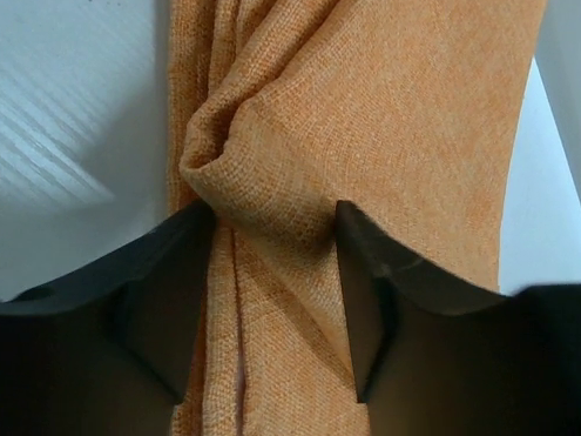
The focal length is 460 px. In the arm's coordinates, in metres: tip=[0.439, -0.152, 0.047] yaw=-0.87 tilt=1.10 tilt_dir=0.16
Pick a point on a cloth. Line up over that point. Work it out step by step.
Cloth: at (358, 12)
Going straight down, the gripper lands at: (279, 210)
Offset right in the image ≈ 0.043 m
Offset up in the image ≈ 0.073 m
Image right, in the arm's axes = (cos(yaw), sin(yaw)) = (cos(-0.87), sin(-0.87)) = (0.645, -0.764)
Image up, in the arm's axes = (-sin(yaw), cos(yaw)) = (0.764, 0.645)
Move = offset right × image right + offset up × image up = 0.043 × (0.645, -0.764) + 0.073 × (0.764, 0.645) = (0.084, 0.014) m
Target = tip + move = (0.439, -0.152) + (0.084, 0.014) = (0.523, -0.138) m
Distance to move = √(0.084² + 0.014²) = 0.085 m
Lined up before the move (within 0.02 m)? 0.085 ≥ 0.02, so no
